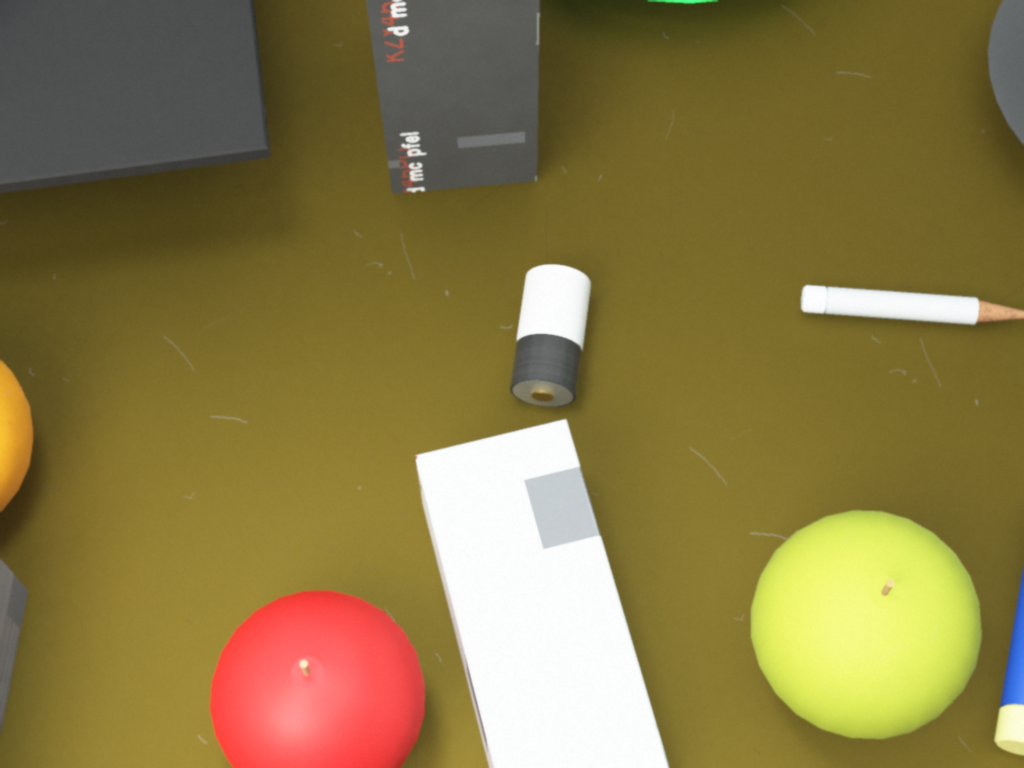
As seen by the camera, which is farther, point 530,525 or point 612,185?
point 612,185

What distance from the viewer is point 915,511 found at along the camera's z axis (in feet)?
2.184

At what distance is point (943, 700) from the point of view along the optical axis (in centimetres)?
58.5

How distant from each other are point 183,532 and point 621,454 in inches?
6.73

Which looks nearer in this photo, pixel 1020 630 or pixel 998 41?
pixel 1020 630

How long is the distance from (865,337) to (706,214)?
8.3 cm

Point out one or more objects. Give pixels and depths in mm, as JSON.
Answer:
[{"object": "pen", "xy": [903, 305], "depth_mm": 690}]

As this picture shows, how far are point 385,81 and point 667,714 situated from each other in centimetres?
25.6

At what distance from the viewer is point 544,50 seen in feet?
2.472

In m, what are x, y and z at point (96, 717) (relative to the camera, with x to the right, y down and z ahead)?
(-0.152, 0.122, 0.635)

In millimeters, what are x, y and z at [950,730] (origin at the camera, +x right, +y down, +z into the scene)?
(159, 126, 631)

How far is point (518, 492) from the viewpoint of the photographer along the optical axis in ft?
2.017

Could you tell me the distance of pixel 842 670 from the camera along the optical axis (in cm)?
57.5

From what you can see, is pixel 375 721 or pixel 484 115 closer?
pixel 375 721

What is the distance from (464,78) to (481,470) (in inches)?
5.89

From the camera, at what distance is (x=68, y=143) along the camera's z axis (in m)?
0.643

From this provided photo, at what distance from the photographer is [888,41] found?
754 mm

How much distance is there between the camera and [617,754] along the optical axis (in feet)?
1.891
